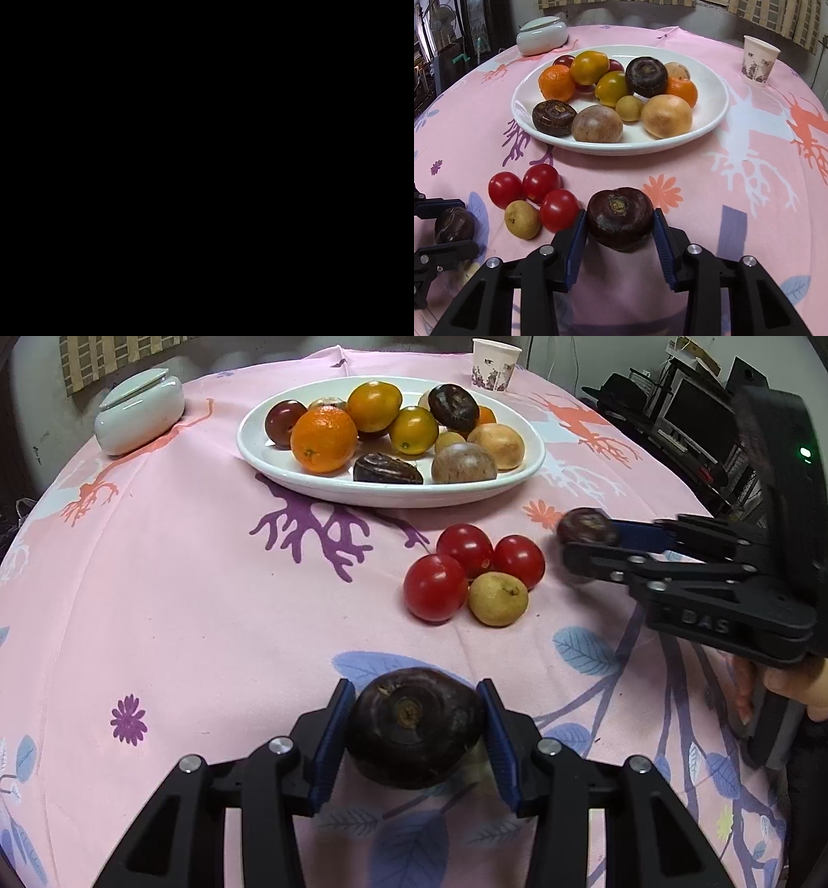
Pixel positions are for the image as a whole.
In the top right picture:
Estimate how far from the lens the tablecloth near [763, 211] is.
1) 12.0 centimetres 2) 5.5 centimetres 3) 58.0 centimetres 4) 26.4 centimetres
1

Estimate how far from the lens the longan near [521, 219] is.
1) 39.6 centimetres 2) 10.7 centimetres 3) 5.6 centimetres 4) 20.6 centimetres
2

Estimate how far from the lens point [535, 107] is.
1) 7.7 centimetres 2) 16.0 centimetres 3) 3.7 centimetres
2

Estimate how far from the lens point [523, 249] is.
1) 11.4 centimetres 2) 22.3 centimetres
1

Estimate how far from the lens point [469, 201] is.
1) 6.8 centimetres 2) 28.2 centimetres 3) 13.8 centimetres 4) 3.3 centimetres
3

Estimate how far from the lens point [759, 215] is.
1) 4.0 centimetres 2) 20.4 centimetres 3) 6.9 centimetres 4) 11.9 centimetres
4

